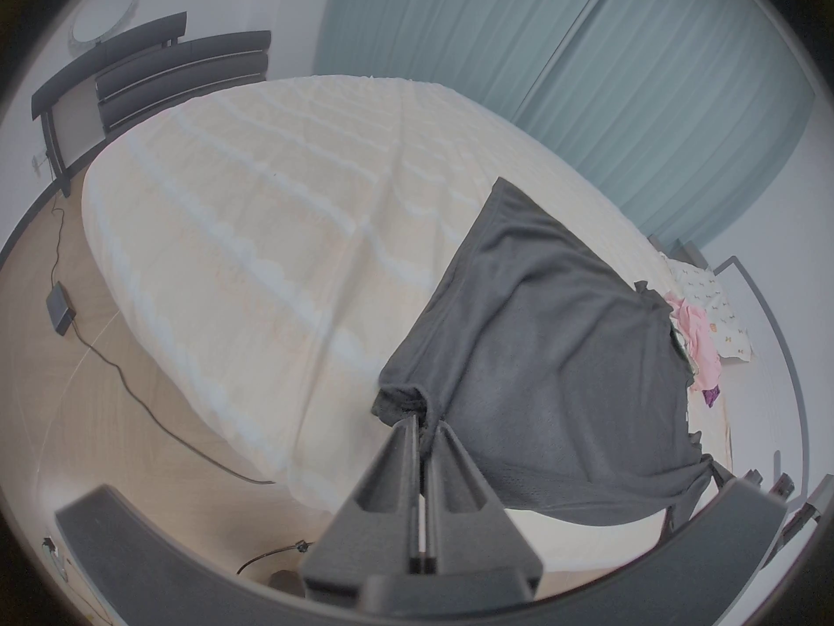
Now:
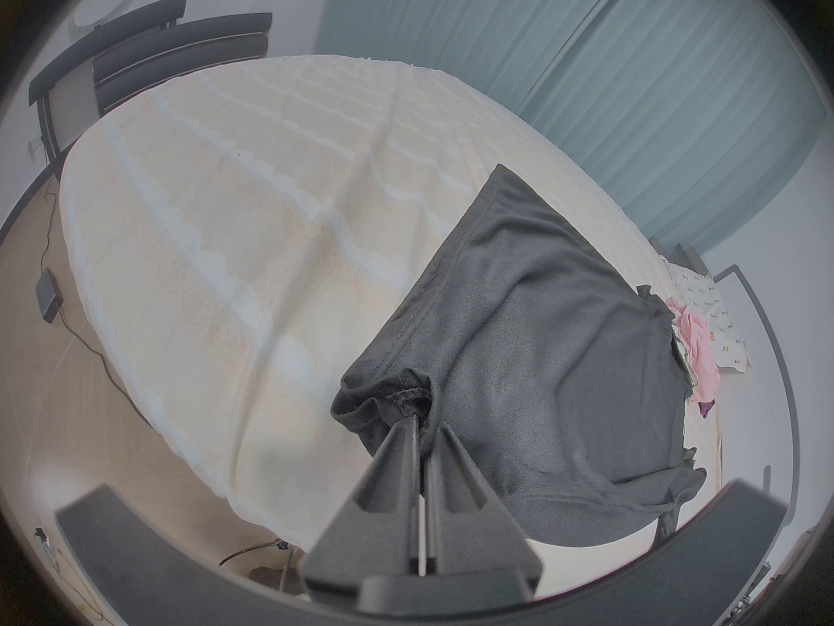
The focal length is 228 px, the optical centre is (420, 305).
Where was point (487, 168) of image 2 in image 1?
[490, 181]
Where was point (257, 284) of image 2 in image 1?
[311, 286]
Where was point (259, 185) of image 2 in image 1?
[299, 203]
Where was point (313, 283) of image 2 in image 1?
[358, 285]
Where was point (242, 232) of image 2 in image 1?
[292, 243]
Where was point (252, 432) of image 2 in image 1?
[315, 407]
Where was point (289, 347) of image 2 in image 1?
[344, 336]
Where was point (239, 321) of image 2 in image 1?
[299, 317]
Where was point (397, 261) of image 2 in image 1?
[423, 267]
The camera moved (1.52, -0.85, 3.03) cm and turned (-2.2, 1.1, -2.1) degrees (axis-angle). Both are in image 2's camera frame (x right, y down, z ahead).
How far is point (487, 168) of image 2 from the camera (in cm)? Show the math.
Same point in image 1: (490, 181)
Lens distortion: too large to triangulate
Depth by eye ≈ 28.7 cm
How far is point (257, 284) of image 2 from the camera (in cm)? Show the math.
Same point in image 1: (311, 286)
Lens distortion: too large to triangulate
Depth by eye ≈ 10.6 cm
